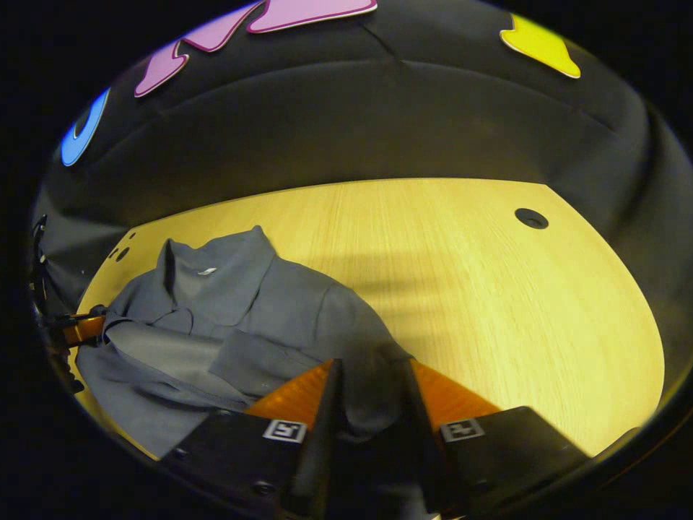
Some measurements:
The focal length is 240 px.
Estimate how far the point at [317, 435] lies from the garment at [227, 317] in the physical scene. Answer in mm. Digits only.
165

Farther one, the garment at [227, 317] or the table at [509, 303]?
garment

checking depth order, the point at [246, 297] or the point at [343, 233] nearer the camera?
point at [246, 297]

Compare the depth of the point at [471, 147] and the point at [326, 391]; which is closer to the camera?
point at [326, 391]

What depth would a depth sensor at the camera report for the point at [317, 435] in mm? Digits only.
65

